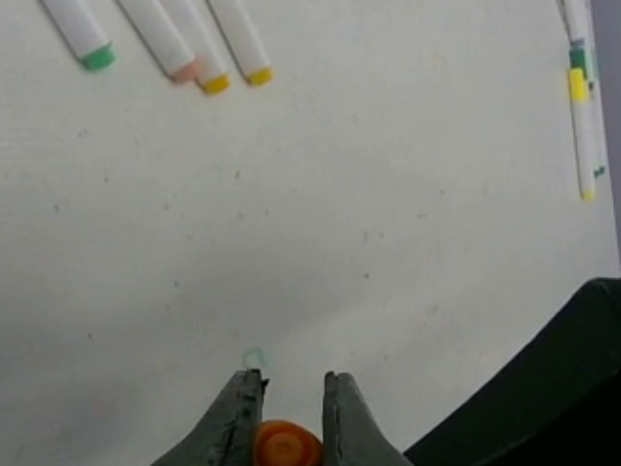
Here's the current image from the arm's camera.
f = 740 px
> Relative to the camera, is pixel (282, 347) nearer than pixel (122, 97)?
No.
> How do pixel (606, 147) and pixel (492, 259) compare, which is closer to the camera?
Pixel (492, 259).
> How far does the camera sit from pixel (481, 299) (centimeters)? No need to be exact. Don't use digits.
Fifty-one centimetres.
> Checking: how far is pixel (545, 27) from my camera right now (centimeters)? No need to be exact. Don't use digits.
Sixty-four centimetres.
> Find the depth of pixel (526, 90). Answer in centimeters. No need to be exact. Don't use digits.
Sixty centimetres.
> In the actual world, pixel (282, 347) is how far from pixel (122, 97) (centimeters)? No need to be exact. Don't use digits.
Thirteen centimetres.
